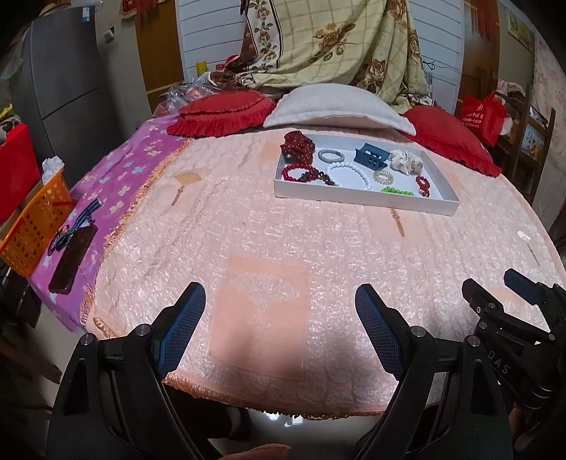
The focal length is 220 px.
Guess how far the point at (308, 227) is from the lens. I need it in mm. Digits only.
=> 300
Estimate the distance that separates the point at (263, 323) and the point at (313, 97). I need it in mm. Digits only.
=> 583
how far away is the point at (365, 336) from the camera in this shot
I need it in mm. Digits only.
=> 192
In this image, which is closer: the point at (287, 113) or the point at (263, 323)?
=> point at (263, 323)
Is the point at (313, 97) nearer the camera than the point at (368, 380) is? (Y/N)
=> N.
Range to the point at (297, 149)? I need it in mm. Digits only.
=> 405
